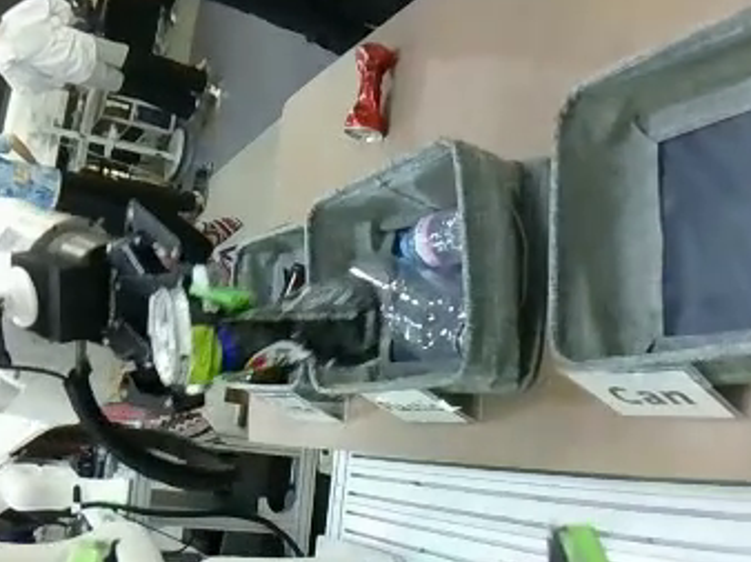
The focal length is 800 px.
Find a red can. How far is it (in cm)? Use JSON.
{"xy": [372, 87], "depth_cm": 101.8}
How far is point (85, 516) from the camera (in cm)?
236.6
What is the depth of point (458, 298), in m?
0.736
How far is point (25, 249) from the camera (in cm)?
53.6
